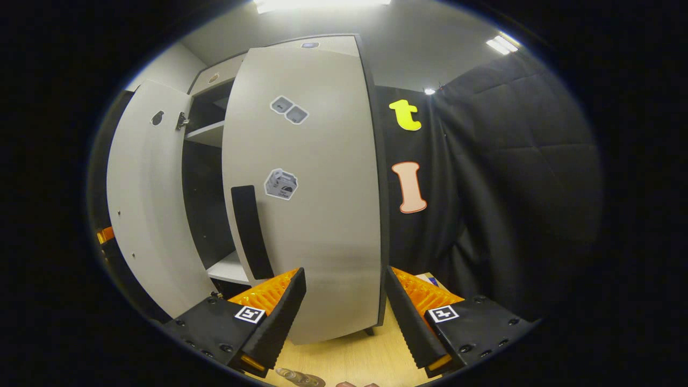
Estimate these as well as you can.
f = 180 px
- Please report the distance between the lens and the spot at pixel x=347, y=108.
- 268 millimetres
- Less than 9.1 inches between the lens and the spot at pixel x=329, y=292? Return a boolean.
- False
